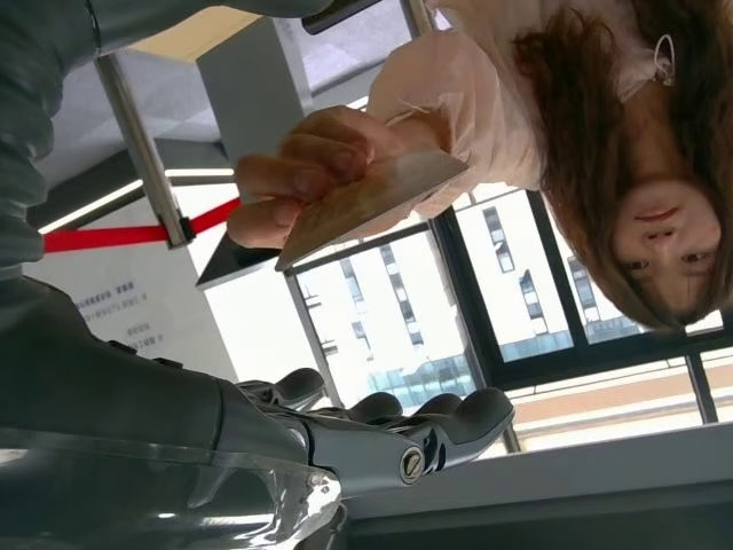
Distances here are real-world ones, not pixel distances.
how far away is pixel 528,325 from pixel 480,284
48 cm
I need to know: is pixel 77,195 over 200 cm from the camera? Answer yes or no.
yes
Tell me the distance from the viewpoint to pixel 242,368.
333 cm
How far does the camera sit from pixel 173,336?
335 cm
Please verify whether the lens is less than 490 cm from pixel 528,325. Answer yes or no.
yes
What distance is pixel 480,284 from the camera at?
381 cm
